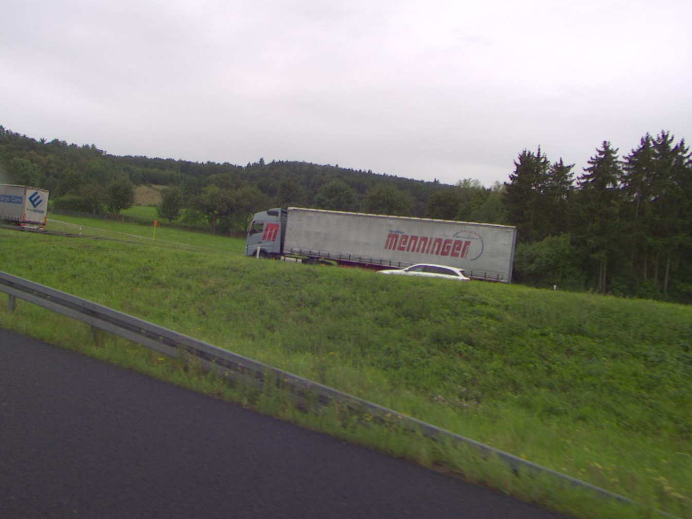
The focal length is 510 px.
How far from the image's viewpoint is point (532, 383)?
7.72 m

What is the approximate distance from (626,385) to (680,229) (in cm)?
5291

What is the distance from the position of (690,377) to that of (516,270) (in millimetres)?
20868

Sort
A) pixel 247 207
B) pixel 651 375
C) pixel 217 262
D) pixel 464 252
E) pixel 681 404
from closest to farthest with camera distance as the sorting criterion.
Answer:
pixel 681 404, pixel 651 375, pixel 217 262, pixel 464 252, pixel 247 207

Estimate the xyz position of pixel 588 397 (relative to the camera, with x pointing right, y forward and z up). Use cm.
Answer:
(321, 720, -177)

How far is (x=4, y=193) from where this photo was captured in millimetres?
44687

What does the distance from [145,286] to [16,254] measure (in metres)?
5.26

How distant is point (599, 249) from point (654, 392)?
49017 millimetres

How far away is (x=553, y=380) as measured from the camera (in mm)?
7779

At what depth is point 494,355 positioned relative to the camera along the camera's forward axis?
8629 mm

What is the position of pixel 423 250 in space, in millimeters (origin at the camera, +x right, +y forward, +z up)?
(4379, 29914, 497)

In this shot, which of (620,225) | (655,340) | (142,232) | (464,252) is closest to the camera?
(655,340)

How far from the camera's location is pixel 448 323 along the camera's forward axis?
30.8 ft

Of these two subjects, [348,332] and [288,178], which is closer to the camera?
[348,332]

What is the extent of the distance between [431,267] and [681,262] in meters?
47.0

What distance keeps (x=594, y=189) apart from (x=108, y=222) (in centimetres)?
6295

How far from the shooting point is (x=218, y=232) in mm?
77900

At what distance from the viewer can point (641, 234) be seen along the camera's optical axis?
5107 cm

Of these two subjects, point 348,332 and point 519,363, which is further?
point 348,332

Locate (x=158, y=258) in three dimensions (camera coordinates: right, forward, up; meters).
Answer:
(-5.24, 13.72, 0.01)

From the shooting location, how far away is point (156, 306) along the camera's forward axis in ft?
33.3

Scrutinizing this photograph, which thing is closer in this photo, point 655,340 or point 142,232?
point 655,340

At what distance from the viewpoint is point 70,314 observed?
267 inches
